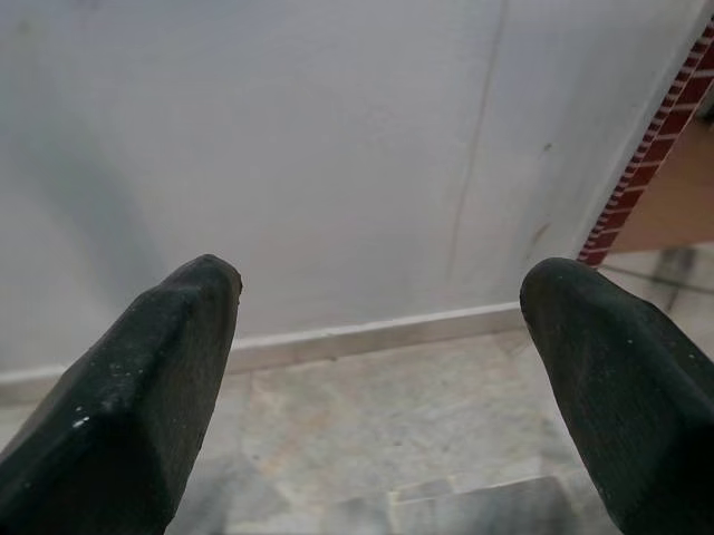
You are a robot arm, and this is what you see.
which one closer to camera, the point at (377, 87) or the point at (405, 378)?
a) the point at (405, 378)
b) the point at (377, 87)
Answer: b
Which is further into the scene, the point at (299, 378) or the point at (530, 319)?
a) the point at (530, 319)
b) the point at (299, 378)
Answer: b
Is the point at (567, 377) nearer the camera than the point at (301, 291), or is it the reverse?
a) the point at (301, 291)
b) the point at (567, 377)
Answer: b
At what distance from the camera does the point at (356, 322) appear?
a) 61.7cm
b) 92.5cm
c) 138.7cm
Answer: b
